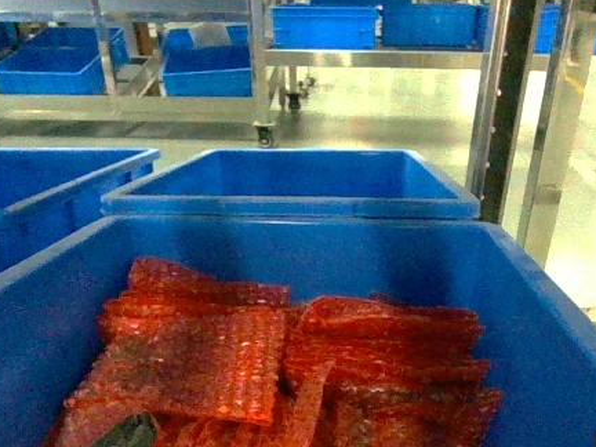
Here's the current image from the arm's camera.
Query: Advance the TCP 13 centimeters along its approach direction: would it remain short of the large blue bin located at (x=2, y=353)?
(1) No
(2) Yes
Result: 2
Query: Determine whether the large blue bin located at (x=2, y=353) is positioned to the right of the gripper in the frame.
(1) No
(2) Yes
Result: 1
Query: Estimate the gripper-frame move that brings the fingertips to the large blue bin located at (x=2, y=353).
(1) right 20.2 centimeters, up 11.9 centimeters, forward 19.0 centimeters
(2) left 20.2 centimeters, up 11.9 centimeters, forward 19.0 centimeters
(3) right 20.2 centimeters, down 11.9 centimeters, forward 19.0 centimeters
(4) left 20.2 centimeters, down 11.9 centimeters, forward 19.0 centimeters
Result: 4
